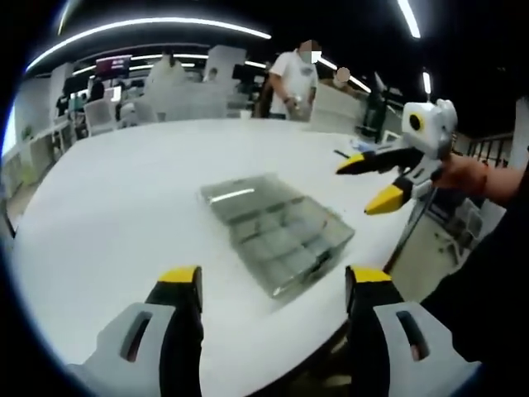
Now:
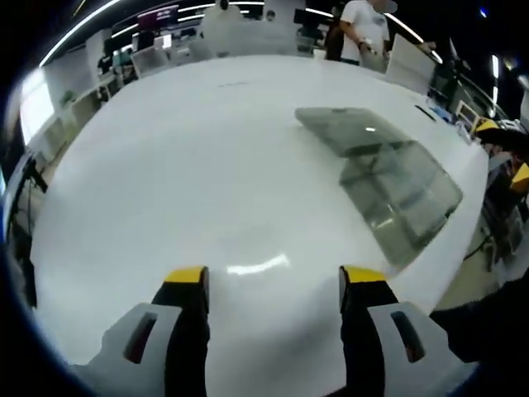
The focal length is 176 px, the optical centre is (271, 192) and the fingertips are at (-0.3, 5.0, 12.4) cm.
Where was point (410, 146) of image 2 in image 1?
[301, 202]
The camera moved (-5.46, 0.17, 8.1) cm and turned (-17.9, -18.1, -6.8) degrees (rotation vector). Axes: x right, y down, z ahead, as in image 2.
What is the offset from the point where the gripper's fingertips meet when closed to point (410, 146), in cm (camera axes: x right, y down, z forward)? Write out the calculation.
Same point in image 1: (301, 202)
Lens distortion: too large to triangulate
Depth by eye: about 19.9 cm
Right of the camera: about 21.1 cm
Down from the camera: about -6.9 cm
Offset = (right, down, depth) - fingertips = (21.1, -6.9, 19.9) - (-0.3, 5.0, 12.4) = (21.4, -11.9, 7.5) cm
Would the fingertips close on that exact spot? no
